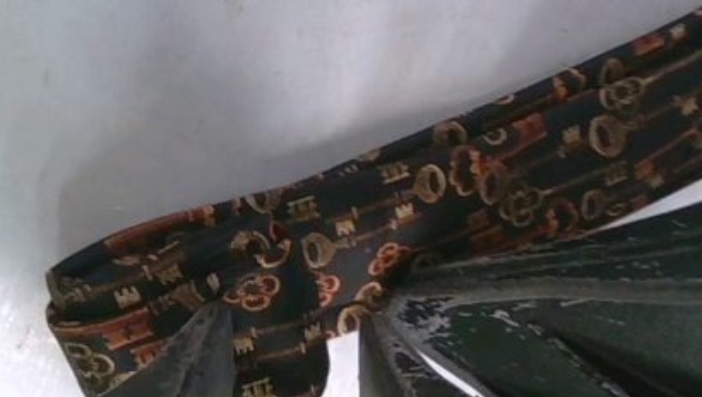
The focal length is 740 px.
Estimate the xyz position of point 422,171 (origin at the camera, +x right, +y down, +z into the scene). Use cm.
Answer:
(1.6, -0.6, 17.3)

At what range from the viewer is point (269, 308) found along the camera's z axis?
0.522 feet

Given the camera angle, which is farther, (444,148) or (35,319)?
(444,148)

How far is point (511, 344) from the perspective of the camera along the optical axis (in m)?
0.16

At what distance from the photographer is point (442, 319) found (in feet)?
0.54

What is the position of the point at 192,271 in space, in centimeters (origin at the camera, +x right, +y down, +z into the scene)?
(-3.4, 1.6, 15.4)

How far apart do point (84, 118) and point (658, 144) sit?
14.3 cm

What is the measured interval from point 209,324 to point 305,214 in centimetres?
3.4

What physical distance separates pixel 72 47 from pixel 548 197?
0.12m

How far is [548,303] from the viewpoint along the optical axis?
0.503 feet

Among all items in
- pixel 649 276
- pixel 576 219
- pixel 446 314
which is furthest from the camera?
pixel 576 219

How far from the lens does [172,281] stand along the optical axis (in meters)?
0.15

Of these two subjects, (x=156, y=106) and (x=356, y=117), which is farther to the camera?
(x=356, y=117)

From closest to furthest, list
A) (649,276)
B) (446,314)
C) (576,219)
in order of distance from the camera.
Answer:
(649,276) → (446,314) → (576,219)

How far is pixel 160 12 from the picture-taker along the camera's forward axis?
14.6 cm

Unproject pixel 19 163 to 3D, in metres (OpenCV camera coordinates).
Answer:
(-0.066, -0.007, 0.143)

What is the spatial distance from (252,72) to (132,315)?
58mm

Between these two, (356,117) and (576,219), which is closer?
(356,117)

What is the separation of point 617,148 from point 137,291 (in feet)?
0.41

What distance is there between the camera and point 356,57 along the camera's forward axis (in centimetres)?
16.7

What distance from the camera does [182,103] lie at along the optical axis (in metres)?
0.15

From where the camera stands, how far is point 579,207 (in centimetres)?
19.2
